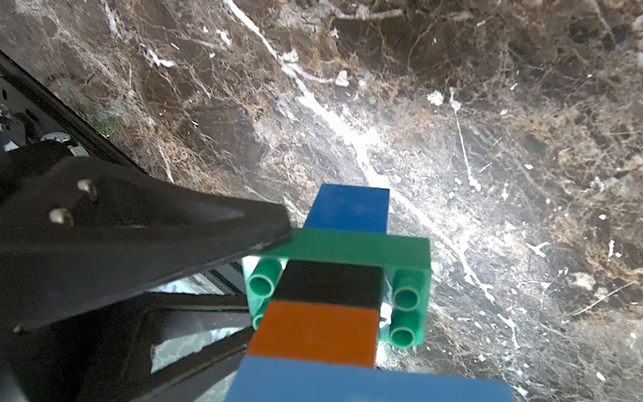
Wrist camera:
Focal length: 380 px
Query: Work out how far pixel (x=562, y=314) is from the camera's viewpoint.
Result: 24.5 cm.
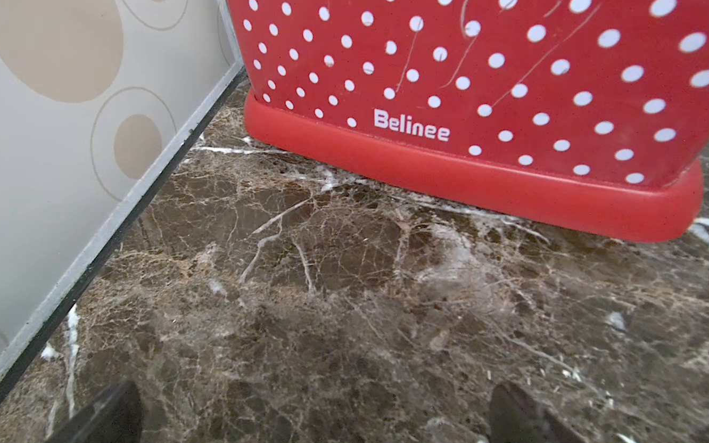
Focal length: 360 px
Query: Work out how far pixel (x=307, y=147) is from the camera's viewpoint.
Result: 24.8 cm.
